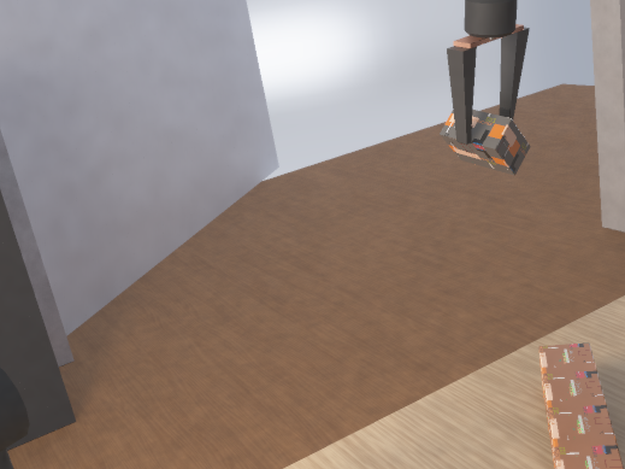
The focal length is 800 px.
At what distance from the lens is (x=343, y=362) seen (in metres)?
2.776

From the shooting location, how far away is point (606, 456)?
1.796ft

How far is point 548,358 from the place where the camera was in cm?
68.0

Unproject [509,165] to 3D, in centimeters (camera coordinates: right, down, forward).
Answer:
(24.1, -8.4, 97.0)

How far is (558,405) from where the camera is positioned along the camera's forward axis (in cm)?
61.3

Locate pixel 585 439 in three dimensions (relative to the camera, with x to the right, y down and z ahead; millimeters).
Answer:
(196, 147, 569)

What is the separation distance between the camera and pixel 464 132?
3.106 ft

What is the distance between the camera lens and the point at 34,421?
2640mm

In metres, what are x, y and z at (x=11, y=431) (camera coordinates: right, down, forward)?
(-0.179, 0.117, 0.473)

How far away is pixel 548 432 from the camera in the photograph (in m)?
0.649

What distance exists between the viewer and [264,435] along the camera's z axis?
2.432m

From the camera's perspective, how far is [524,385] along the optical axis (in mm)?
721
